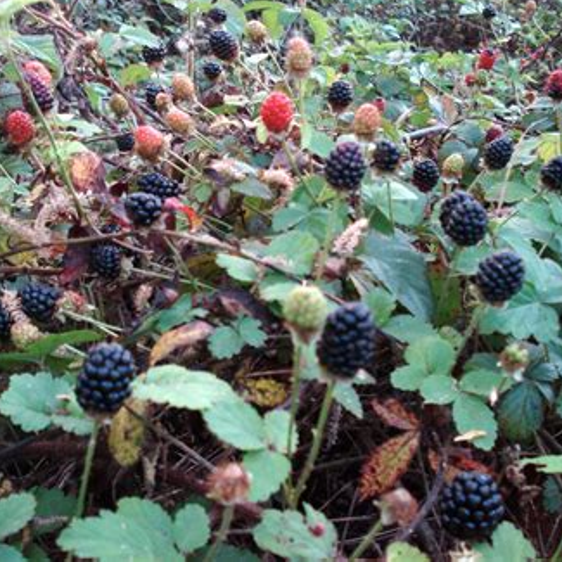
(1) ok so the spot at pixel (540, 272) and the blackberry located at (348, 339), which one is further away from the camera in this shot
(A) the spot at pixel (540, 272)
(B) the blackberry located at (348, 339)
Solution: (A)
(2) Estimate how far the blackberry located at (348, 339) lies from the green leaf located at (182, 388) in the physical scene.
(A) 3 cm
(B) 5 cm
(C) 9 cm
Solution: (B)
(3) Order the spot at pixel (85, 203) and the green leaf located at (182, 388) by distance to the camera: which is closest?
(A) the green leaf located at (182, 388)
(B) the spot at pixel (85, 203)
Solution: (A)
